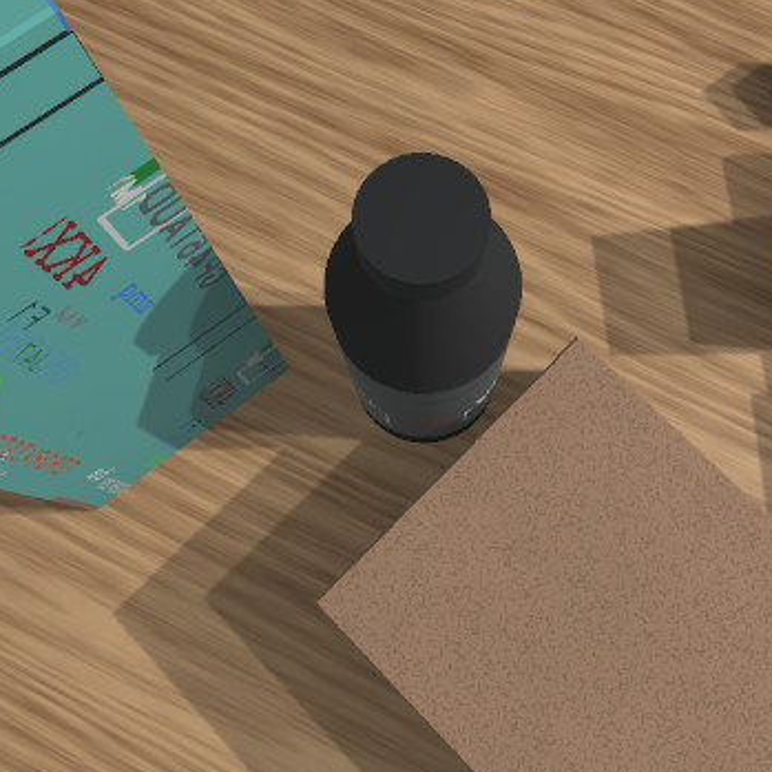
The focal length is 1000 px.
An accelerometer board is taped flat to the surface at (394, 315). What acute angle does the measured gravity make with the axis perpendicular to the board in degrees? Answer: around 68°
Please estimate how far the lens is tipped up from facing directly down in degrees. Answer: around 11°
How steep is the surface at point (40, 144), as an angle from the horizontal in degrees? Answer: around 90°
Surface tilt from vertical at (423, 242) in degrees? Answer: around 90°
